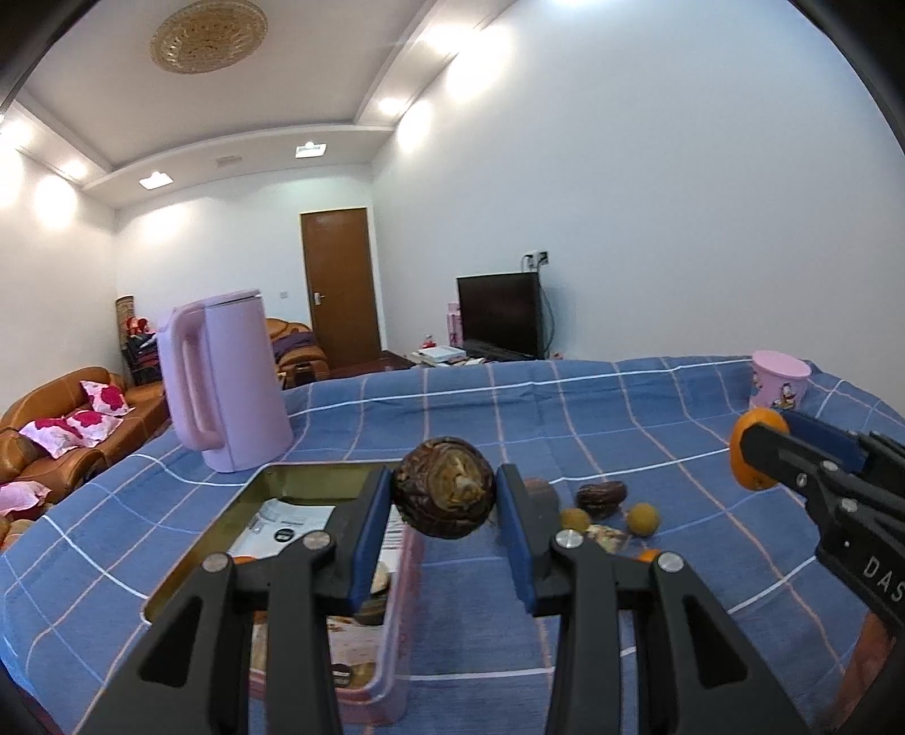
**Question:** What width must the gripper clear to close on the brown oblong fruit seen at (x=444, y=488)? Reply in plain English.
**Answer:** Approximately 3.5 centimetres.

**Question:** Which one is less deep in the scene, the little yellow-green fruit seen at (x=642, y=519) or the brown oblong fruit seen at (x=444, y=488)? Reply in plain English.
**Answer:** the brown oblong fruit

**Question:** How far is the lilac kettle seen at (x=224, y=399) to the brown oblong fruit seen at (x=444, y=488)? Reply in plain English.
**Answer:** The distance is about 34.6 centimetres.

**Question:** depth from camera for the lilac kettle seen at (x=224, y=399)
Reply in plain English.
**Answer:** Estimated at 34.4 centimetres.

